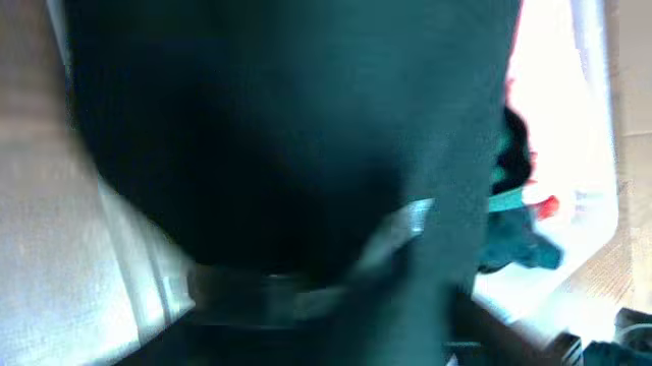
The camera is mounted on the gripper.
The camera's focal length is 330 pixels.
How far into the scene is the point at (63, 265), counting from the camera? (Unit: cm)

19.0 centimeters

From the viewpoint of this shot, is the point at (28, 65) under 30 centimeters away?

yes

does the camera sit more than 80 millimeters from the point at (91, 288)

yes

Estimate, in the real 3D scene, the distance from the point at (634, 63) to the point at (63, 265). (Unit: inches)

39.0 inches

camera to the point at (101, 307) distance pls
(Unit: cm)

20.1 centimeters

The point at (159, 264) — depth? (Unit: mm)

218 millimeters

